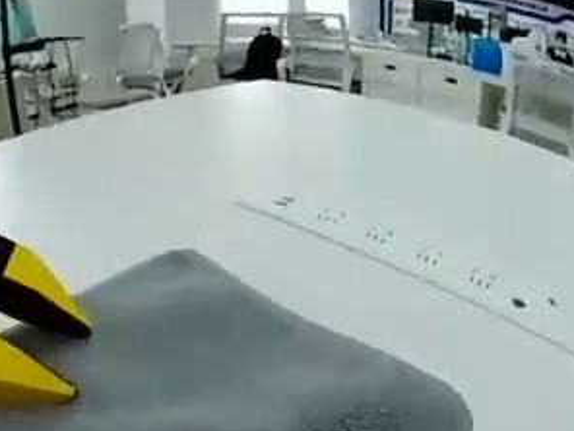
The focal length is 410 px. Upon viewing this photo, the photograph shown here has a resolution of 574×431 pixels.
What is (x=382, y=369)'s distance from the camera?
6.12 inches

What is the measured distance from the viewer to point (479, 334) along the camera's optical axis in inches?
8.54

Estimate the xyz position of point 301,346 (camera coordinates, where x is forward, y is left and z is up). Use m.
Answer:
(0.173, -0.008, -0.056)

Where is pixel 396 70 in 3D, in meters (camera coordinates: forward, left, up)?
(2.652, -0.785, 0.999)

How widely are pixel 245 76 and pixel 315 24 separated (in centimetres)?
70.4

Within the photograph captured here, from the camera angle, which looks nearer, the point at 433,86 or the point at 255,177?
the point at 255,177

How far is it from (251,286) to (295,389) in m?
0.100

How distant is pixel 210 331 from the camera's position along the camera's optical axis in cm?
18.4

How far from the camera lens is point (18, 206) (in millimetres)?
328

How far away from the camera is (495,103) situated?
7.882ft

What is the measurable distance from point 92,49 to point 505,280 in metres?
4.973

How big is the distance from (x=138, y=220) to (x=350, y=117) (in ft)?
1.531

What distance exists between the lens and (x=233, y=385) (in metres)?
0.154

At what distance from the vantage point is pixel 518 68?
7.051 feet

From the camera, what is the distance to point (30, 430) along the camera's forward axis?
120 mm

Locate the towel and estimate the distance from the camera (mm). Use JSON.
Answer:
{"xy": [196, 383], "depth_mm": 155}

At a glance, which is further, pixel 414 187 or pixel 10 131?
pixel 10 131

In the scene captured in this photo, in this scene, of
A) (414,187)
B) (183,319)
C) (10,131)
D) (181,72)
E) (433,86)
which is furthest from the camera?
(181,72)
